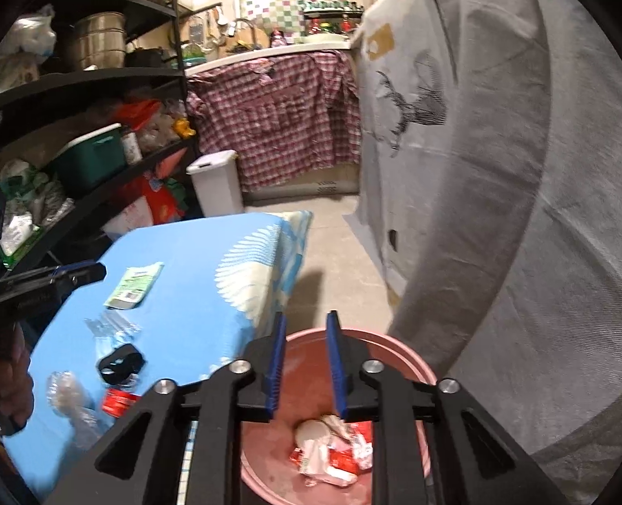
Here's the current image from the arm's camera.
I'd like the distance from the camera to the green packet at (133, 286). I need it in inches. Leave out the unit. 14.8
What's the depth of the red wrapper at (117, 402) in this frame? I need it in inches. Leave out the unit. 7.0
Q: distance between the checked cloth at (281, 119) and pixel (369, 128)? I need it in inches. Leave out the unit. 18.2
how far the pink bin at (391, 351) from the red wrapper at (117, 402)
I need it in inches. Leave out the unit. 13.8
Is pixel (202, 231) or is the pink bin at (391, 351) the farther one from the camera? pixel (202, 231)
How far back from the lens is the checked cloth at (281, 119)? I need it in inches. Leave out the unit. 42.0
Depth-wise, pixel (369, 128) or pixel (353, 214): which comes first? pixel (369, 128)
